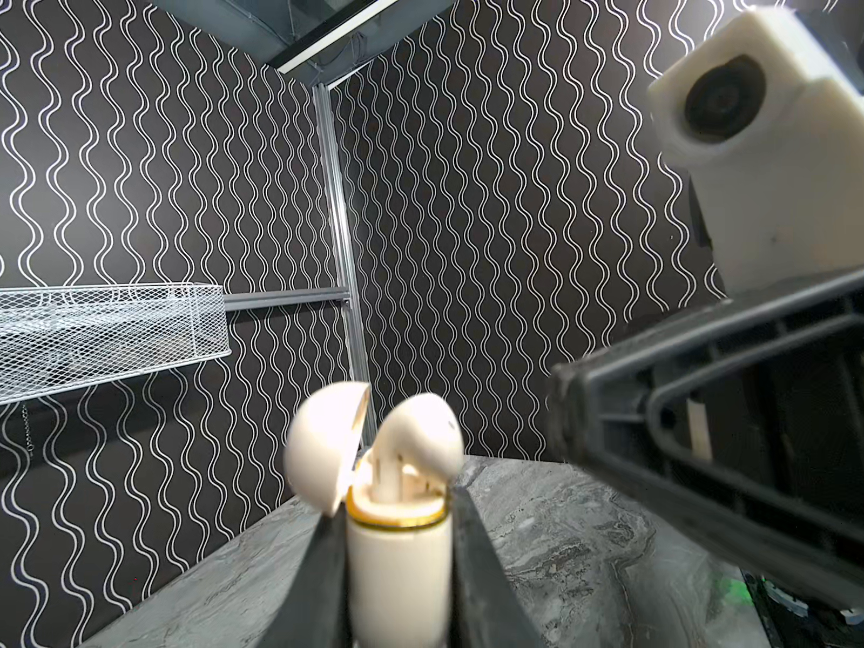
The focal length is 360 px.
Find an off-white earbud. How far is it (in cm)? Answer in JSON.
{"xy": [419, 439], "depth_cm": 7.2}
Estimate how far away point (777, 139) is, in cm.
10.0
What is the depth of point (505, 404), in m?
0.81
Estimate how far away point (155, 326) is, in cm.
48.8
